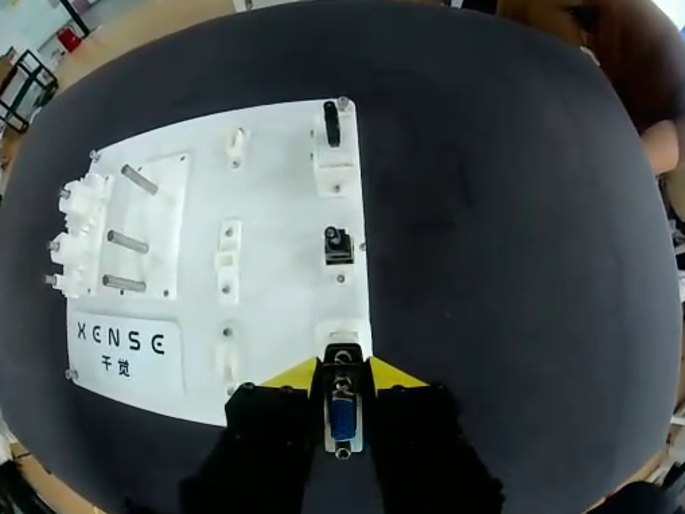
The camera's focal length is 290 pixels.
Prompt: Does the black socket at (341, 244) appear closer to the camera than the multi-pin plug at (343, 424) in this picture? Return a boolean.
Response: false

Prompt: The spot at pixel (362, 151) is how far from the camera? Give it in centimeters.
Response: Around 21.3 centimetres.

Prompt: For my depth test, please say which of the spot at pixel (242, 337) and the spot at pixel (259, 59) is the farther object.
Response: That's the spot at pixel (259, 59).

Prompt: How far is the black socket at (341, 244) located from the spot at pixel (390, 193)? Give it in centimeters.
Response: Just about 6.6 centimetres.

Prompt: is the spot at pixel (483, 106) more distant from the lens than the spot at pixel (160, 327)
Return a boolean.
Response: true

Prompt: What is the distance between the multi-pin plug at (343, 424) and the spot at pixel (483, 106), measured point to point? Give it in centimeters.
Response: About 28.0 centimetres apart.

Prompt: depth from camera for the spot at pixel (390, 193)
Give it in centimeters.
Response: Close to 20.5 centimetres.

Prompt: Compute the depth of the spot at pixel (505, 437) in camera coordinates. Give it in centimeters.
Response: Roughly 16.3 centimetres from the viewpoint.

